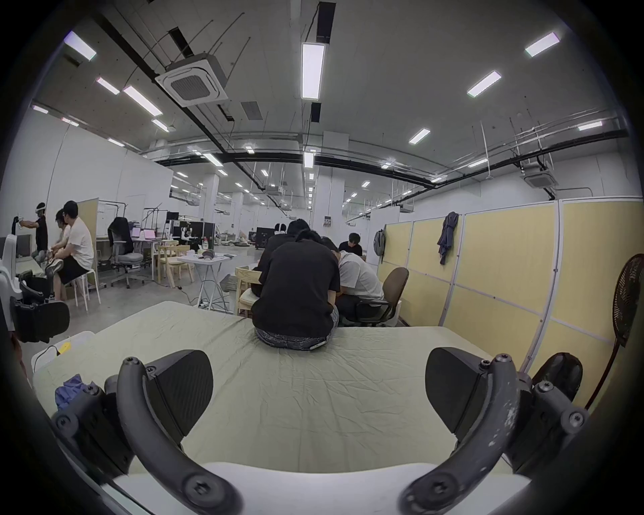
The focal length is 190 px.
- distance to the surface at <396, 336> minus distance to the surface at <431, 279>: -0.86 m
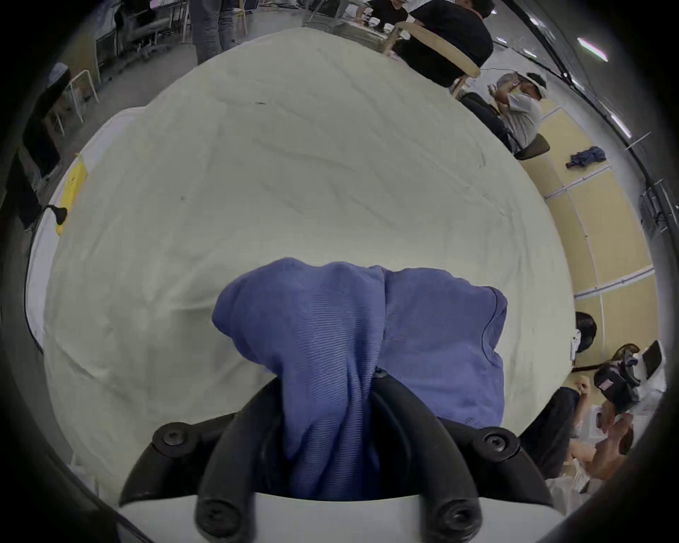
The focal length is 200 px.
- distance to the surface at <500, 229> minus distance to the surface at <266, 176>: 0.14 m
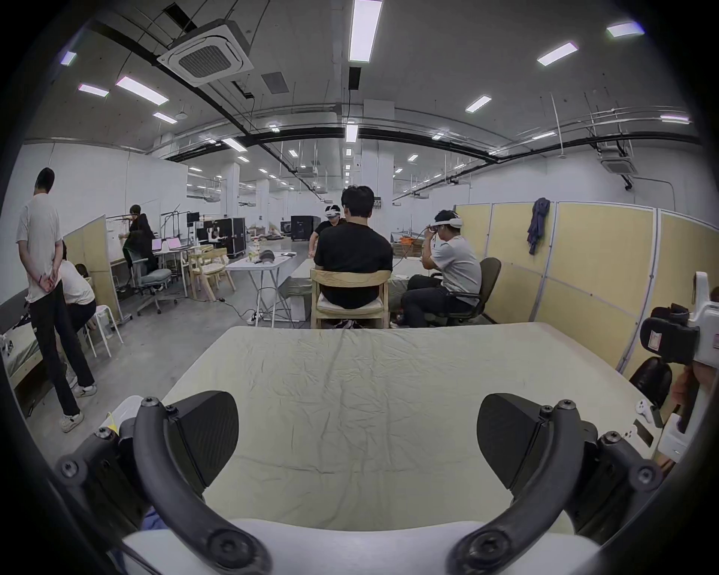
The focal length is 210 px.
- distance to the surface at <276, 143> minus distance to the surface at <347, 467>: 5.49 m
